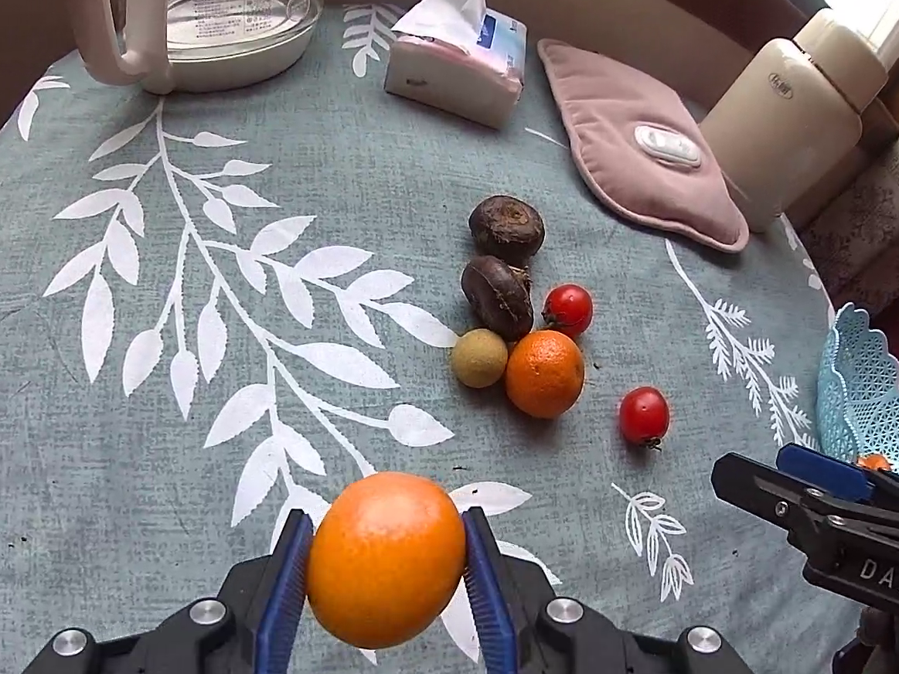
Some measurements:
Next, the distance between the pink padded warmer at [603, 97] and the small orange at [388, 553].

39.4 centimetres

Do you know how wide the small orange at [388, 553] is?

3.5 centimetres

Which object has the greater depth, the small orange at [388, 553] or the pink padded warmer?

the pink padded warmer

